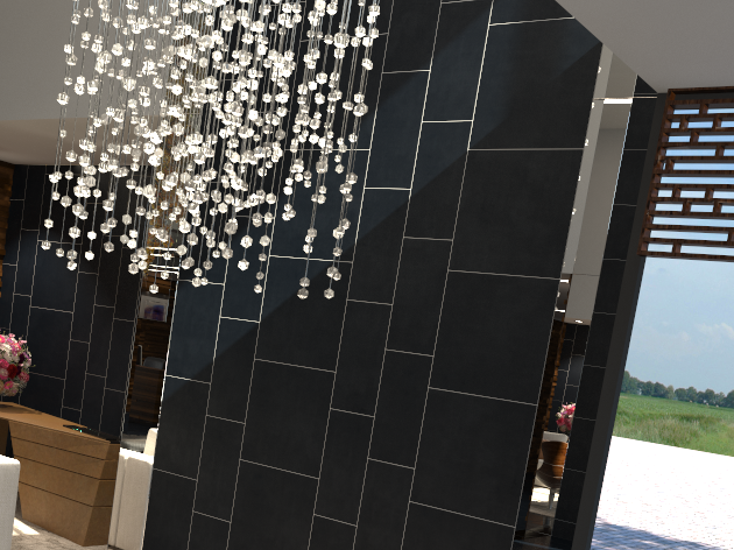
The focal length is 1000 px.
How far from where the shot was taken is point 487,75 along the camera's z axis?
495 cm

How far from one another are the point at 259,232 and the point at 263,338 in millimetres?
579

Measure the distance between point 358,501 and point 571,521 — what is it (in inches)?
44.1

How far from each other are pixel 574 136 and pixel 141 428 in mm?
2947

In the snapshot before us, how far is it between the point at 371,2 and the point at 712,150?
1.93 m

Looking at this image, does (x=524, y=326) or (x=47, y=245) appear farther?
(x=524, y=326)

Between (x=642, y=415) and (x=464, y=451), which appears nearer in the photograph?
(x=642, y=415)

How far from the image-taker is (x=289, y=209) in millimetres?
4724

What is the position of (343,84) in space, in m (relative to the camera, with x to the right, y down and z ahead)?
(-0.13, -0.94, 5.41)

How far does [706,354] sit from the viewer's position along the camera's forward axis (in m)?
4.17

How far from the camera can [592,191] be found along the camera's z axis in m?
4.56

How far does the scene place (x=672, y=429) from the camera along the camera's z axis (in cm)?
418

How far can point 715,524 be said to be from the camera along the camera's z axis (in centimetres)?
402

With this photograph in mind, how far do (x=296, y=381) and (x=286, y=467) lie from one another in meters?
0.46

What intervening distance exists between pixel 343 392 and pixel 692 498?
1795mm

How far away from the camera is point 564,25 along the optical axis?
188 inches

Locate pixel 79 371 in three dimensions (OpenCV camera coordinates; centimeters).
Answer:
(-237, 77, 818)

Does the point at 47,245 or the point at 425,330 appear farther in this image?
the point at 425,330

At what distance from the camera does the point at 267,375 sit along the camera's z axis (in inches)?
213

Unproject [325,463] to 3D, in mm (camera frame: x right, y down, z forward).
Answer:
(-208, 958, 5106)

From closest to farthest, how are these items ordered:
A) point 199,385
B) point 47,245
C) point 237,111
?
point 237,111 → point 47,245 → point 199,385

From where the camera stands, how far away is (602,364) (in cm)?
440

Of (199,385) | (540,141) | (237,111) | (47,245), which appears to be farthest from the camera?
(199,385)
